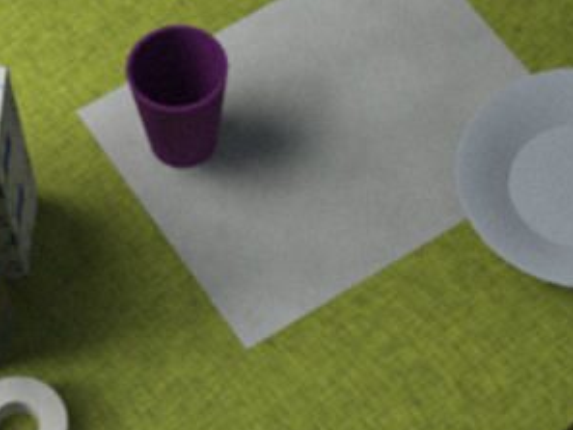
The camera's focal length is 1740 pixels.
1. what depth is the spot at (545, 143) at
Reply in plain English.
Seen from the camera, the spot at (545, 143) lies at a depth of 121.5 centimeters.
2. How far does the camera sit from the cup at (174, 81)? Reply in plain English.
The distance between the lens and the cup at (174, 81) is 120.0 centimeters.
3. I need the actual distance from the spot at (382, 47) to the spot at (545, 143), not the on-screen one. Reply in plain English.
A string stretched from the spot at (382, 47) to the spot at (545, 143) would measure 13.5 centimeters.
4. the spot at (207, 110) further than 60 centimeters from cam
yep
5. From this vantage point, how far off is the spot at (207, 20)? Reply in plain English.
The spot at (207, 20) appears at a camera distance of 126.9 centimeters.
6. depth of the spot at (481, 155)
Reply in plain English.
The spot at (481, 155) is at a depth of 120.0 centimeters.
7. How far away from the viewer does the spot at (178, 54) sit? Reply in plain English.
Measured from the camera, the spot at (178, 54) is 117.8 centimeters away.
